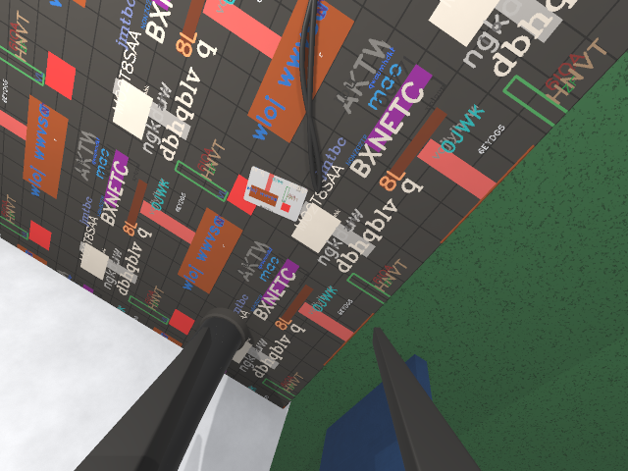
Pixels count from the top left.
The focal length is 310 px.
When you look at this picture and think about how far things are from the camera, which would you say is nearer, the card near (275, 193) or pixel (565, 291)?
card near (275, 193)
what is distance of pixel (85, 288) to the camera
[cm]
61.9
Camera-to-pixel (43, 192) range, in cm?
53.8
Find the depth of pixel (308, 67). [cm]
36.3
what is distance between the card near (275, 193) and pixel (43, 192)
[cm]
42.5
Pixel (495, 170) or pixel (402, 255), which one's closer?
pixel (495, 170)
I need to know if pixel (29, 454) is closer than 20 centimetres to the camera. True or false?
False
